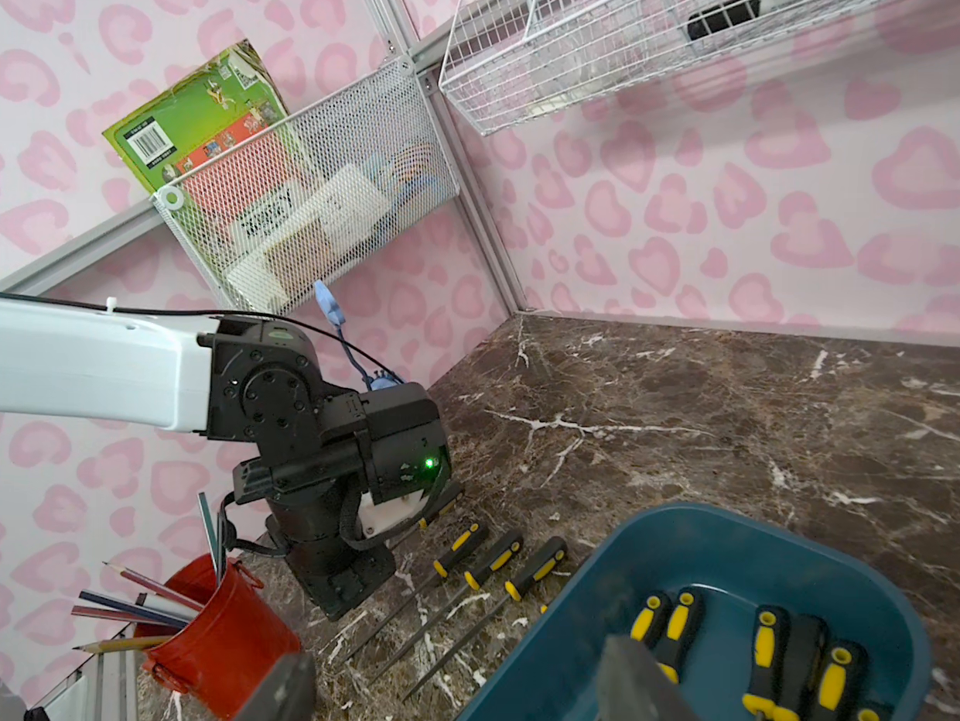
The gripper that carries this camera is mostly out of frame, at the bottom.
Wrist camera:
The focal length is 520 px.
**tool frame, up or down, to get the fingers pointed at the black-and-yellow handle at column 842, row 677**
Down.

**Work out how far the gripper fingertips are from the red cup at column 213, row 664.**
16.9 inches.

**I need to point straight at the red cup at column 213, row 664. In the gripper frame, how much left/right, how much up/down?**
7.9 inches left and 11.9 inches down.

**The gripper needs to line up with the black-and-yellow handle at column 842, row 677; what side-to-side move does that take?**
8.1 inches right.

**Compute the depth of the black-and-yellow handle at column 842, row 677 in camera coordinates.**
10.8 inches.

